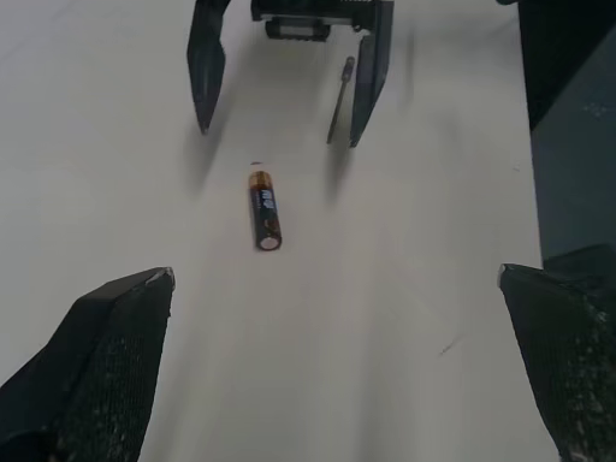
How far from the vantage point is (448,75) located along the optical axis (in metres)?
0.338

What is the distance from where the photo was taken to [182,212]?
0.247 meters

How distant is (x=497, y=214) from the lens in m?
0.255

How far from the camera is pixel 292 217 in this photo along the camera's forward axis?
9.78 inches

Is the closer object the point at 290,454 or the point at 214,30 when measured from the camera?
the point at 290,454

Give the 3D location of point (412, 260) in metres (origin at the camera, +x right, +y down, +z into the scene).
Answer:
(0.050, 0.015, 0.233)

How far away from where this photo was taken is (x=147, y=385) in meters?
0.084

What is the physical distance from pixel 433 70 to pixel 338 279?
19.4 centimetres

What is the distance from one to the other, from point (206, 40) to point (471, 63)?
201mm

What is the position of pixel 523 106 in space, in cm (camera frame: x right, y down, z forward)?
(14.2, -8.2, 31.7)

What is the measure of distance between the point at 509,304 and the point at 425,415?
0.100 m

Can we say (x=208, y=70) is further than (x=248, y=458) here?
Yes

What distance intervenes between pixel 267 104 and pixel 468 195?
137 mm

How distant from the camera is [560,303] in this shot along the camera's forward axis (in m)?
0.081

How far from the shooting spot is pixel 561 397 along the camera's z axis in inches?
3.19

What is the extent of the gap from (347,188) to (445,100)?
0.109m

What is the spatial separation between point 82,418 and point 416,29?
14.90 inches

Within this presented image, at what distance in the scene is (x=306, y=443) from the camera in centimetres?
17.6

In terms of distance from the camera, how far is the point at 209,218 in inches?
9.64

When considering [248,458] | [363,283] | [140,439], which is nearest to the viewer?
[140,439]

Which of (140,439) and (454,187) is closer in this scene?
(140,439)

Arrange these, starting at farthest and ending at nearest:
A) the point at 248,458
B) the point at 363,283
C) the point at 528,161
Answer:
the point at 528,161, the point at 363,283, the point at 248,458

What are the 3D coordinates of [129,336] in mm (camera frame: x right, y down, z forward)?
(-29, 17, 77)
